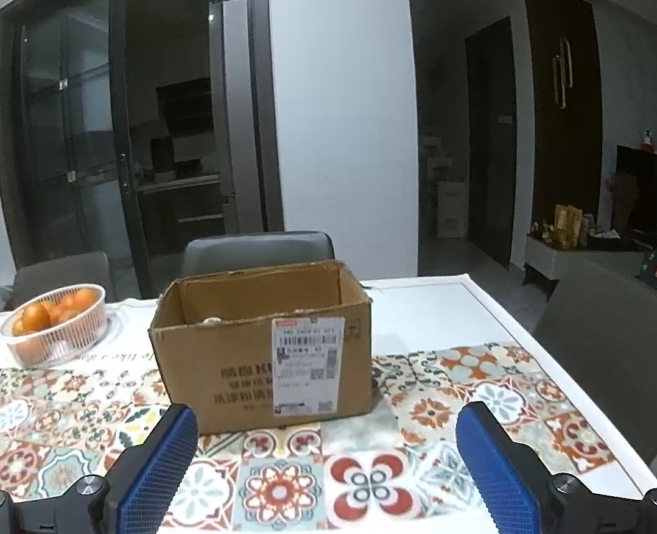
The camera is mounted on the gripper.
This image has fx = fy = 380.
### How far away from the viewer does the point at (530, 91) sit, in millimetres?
I'd estimate 2170 mm.

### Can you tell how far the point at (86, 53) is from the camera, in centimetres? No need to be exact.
Roughly 135 cm from the viewpoint.

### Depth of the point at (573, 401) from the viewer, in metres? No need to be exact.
I'd estimate 0.40 m.

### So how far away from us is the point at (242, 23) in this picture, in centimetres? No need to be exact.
I'd say 145 cm.

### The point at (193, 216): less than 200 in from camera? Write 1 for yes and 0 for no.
1

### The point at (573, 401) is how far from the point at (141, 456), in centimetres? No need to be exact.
The distance is about 51 cm.

